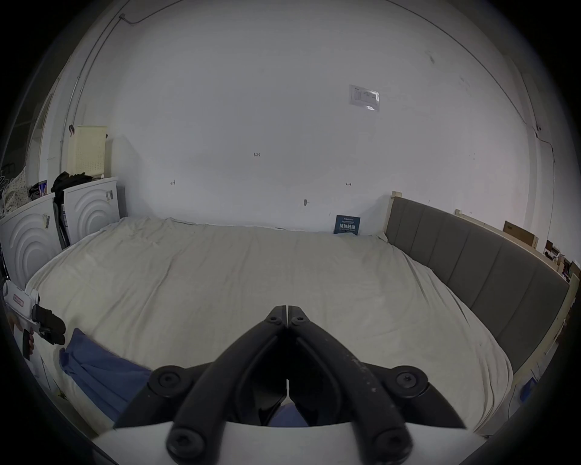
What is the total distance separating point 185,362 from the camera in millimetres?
243

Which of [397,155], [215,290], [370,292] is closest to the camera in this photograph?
[215,290]

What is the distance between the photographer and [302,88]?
85.9cm

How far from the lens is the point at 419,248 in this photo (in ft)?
2.30

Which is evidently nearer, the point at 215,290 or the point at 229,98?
the point at 215,290

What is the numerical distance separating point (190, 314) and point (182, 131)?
3.987 feet

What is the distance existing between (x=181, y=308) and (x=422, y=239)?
1.01m

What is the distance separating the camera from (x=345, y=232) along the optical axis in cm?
118.2

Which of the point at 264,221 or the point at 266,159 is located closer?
the point at 266,159

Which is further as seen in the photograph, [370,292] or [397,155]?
[397,155]

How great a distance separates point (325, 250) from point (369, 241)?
36.4cm

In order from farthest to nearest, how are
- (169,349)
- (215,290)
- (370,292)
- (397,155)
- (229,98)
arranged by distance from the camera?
1. (397,155)
2. (229,98)
3. (370,292)
4. (215,290)
5. (169,349)

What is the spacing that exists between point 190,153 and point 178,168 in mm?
148

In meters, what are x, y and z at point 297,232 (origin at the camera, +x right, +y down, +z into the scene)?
(0.040, -0.004, 1.052)

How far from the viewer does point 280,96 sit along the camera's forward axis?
0.88 m

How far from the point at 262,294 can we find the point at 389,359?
0.39 metres

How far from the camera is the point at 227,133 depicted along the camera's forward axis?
0.96 m

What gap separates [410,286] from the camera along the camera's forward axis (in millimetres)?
525

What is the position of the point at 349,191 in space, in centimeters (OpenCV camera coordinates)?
(39.5, -28.1, 109.1)

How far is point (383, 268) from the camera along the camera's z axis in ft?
2.17

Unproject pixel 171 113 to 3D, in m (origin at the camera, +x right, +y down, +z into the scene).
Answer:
(-0.892, -0.896, 0.873)

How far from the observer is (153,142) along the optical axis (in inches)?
37.02

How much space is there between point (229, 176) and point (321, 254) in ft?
2.54
